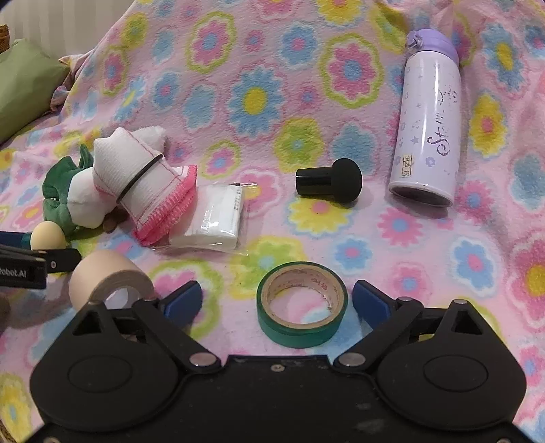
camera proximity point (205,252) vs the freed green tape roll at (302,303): the freed green tape roll at (302,303)
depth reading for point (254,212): 8 inches
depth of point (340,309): 4 inches
